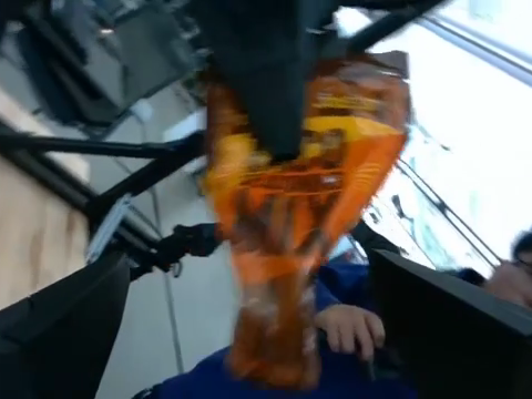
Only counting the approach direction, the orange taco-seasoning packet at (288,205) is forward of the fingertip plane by 17 millimetres.
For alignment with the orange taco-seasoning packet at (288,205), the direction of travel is right.
